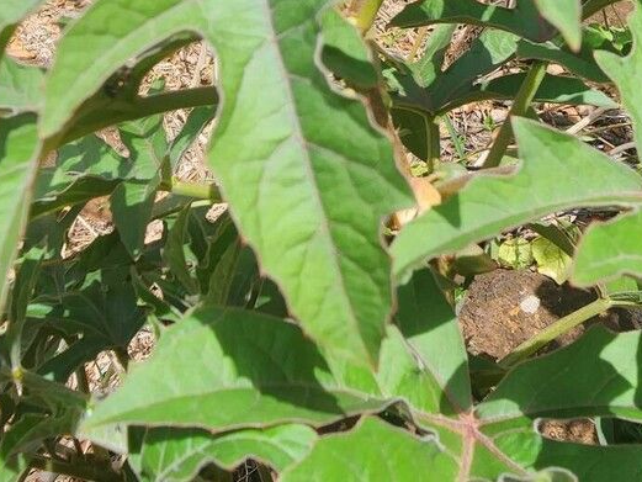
Distance from the green leaf located at (281, 80) to the small green leaflet located at (519, 195)?
[A] 9 cm [B] 2 cm [C] 4 cm

A

Find which of the green leaf located at (281, 80) and the plant stem located at (563, 328) lies farther from the camera.
[A] the plant stem [B] the green leaf

A

